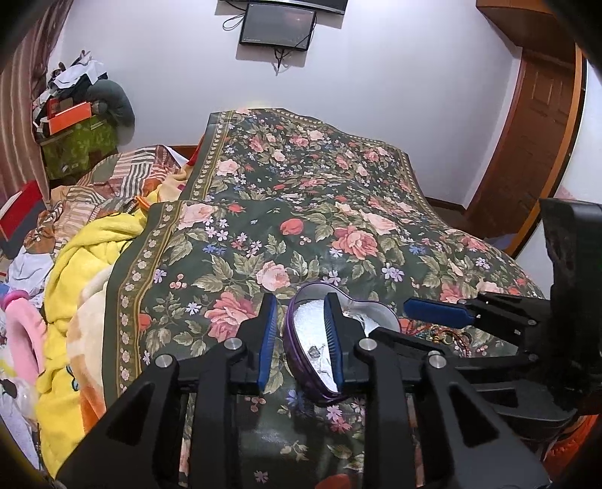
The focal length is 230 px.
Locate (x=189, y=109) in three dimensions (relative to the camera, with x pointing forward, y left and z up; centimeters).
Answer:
(117.8, 72.3, 85.9)

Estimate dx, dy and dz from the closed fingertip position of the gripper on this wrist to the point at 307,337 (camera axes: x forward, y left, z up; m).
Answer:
(0.043, -0.004, -0.041)

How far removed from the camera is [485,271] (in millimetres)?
266

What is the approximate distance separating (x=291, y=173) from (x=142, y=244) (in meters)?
0.415

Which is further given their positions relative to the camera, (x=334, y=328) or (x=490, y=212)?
(x=490, y=212)

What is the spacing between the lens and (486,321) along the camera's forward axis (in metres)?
0.120

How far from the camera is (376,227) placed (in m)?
0.316

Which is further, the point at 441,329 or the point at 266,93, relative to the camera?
the point at 266,93

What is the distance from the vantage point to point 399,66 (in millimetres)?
1126

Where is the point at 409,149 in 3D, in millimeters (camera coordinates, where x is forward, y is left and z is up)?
(1583, -852, 741)

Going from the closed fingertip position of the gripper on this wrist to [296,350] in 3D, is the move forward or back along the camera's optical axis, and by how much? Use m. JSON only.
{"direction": "forward", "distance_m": 0.027}

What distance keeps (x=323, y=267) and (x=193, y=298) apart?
0.451 feet

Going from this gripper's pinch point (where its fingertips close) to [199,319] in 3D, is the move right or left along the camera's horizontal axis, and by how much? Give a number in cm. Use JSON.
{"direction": "left", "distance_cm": 8.8}

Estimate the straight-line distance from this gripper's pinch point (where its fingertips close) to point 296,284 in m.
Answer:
0.109

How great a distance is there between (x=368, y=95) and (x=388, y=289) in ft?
4.967

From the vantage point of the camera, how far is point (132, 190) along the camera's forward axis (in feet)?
2.143

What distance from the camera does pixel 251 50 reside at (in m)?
0.997

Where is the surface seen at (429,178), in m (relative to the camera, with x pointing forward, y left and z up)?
(1.793, -1.140, 0.576)

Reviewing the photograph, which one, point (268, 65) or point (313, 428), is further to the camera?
point (268, 65)

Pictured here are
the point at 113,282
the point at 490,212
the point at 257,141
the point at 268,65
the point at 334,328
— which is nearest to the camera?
the point at 334,328

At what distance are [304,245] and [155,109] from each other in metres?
1.560

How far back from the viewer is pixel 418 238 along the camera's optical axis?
0.320 metres

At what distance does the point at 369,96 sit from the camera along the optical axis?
1.289m

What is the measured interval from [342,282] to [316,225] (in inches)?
3.13

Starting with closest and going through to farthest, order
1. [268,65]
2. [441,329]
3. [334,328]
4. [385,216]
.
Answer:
[334,328]
[441,329]
[385,216]
[268,65]

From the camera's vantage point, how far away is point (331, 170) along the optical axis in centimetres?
59.2

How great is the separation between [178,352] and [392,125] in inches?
69.68
